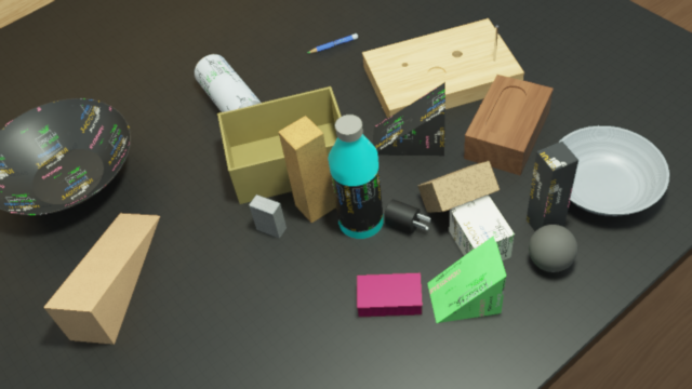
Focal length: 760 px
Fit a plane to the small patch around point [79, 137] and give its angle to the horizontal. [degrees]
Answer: 38
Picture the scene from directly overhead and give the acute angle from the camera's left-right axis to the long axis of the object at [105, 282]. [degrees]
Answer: 82
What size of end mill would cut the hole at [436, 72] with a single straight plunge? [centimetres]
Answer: 2.7
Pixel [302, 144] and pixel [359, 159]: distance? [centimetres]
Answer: 7.2
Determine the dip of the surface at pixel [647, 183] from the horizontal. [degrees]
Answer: 40
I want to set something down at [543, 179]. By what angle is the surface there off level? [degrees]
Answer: 90
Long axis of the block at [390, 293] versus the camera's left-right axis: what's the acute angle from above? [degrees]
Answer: 1
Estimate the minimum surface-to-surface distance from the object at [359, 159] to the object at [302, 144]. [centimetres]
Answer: 1.1
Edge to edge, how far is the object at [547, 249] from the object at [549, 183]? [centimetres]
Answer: 0.6
